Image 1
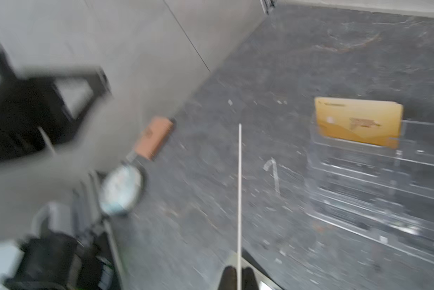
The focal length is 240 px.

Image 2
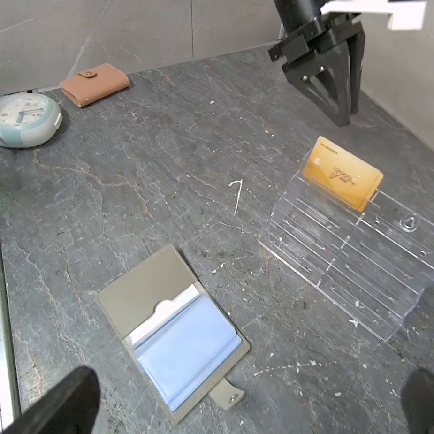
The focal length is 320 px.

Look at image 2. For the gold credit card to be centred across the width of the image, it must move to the left.
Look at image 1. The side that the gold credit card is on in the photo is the right.
